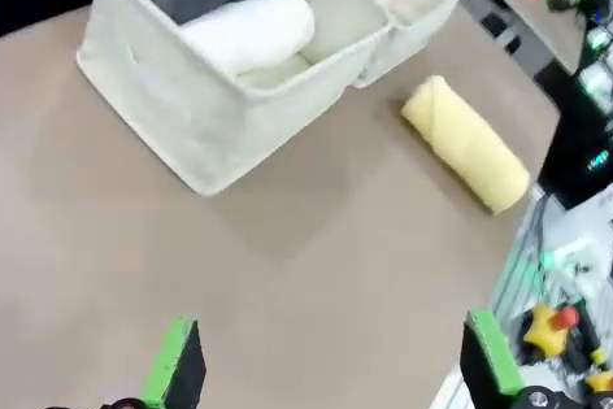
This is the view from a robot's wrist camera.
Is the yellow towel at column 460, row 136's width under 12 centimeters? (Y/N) Y
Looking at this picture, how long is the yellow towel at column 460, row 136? close to 20.9 centimeters
